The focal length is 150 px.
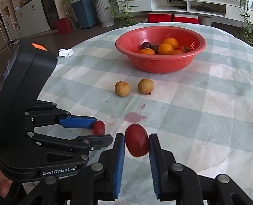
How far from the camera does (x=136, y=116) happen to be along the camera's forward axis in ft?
0.783

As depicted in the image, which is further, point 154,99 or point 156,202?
point 154,99

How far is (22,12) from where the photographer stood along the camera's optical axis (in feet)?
9.834

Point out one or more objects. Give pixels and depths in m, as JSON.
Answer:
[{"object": "loose red fruit", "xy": [98, 127], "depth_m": 0.217}]

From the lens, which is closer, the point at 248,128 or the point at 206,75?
the point at 248,128

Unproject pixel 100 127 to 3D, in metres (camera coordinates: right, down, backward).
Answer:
(-0.038, 0.036, -0.218)

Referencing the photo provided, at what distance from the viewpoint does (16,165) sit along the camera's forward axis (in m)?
0.089

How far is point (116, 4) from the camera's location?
6.438ft

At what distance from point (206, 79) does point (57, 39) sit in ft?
9.286

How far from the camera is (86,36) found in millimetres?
2122

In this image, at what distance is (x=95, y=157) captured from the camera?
0.645ft

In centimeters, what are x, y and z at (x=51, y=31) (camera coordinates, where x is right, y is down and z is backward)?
(-176.8, -164.7, -301.1)

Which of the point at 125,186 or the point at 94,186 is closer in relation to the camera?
the point at 94,186

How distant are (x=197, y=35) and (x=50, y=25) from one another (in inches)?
142.42

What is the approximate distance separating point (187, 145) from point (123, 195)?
0.340ft

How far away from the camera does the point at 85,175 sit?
0.237ft

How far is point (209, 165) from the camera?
15.6 centimetres

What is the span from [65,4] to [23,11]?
70.24 inches
